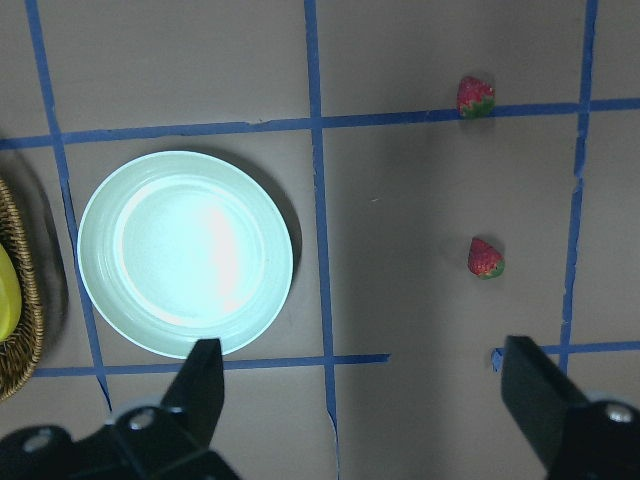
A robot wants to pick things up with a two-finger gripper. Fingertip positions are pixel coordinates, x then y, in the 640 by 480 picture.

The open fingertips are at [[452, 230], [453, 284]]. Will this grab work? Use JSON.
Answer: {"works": false, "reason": "misses"}

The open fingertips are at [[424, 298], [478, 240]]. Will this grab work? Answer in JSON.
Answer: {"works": false, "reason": "slips"}

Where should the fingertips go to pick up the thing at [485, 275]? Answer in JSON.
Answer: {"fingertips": [[463, 278], [502, 241]]}

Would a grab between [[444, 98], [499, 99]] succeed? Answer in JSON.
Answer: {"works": true}

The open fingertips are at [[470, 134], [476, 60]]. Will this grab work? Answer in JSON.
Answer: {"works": true}

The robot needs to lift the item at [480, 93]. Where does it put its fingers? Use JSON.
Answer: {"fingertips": [[444, 97], [499, 97]]}

